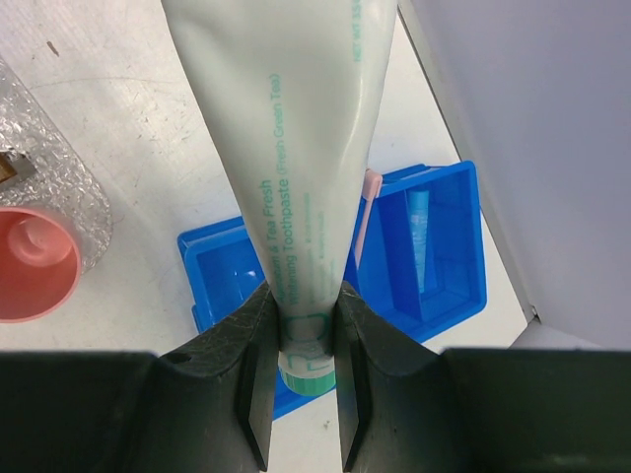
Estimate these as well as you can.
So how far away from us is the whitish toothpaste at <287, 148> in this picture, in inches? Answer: 3.4
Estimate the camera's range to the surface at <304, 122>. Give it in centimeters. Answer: 8.3
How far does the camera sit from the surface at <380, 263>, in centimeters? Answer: 51.9
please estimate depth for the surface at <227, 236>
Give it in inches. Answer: 13.3
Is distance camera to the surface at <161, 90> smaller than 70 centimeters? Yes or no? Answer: yes
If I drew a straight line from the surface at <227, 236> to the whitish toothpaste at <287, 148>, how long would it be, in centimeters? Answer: 26.2
